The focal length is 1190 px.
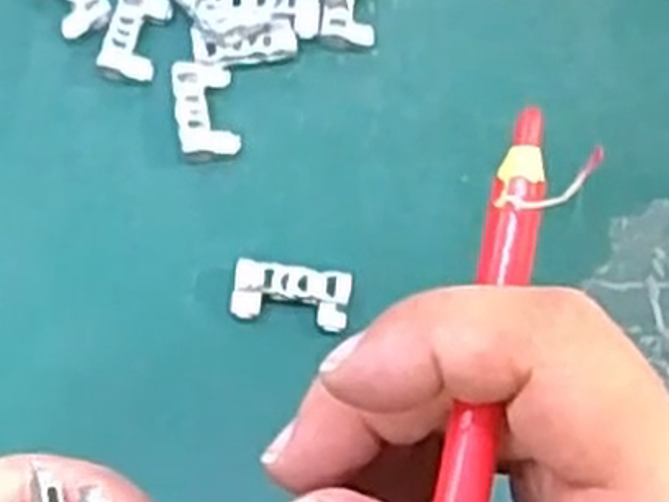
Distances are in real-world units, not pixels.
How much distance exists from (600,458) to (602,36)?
0.208 m

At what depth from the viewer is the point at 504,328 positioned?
180 millimetres

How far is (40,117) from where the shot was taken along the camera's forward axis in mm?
335

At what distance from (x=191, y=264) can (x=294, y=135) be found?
5.0 cm

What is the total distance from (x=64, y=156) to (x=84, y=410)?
0.074 m

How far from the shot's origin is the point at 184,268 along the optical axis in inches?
12.50

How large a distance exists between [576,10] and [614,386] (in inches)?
8.23

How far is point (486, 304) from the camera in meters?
0.183

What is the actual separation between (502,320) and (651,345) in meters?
0.146

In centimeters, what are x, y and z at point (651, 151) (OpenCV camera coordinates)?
(9.1, -2.8, 34.0)

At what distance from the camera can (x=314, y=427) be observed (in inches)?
8.39

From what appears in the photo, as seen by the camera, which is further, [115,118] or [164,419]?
[115,118]

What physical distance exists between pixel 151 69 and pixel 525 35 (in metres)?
0.112

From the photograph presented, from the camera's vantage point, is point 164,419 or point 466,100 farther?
point 466,100

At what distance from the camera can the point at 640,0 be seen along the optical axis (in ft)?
1.196

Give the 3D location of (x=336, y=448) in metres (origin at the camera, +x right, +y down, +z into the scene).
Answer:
(0.000, 0.035, 0.213)

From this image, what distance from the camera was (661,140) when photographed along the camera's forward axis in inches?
13.47

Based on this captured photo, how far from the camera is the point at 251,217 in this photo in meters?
0.326

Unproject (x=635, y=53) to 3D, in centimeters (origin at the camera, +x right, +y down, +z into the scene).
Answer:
(9.0, -5.9, 35.6)

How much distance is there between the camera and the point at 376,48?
352 mm
